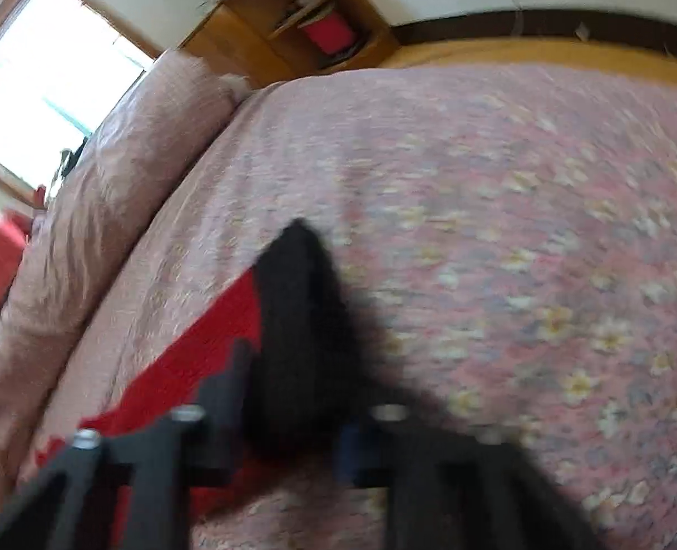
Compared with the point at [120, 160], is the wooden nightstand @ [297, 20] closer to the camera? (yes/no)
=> no
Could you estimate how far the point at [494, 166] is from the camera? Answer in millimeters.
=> The point at [494, 166] sits about 119 millimeters away.
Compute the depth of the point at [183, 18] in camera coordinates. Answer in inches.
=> Looks like 66.7 inches.
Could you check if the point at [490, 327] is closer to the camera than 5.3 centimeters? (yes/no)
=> no
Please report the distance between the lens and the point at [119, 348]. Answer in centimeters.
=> Roughly 28.4 centimeters.
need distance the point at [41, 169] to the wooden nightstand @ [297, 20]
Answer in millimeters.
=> The distance is about 2213 millimeters.
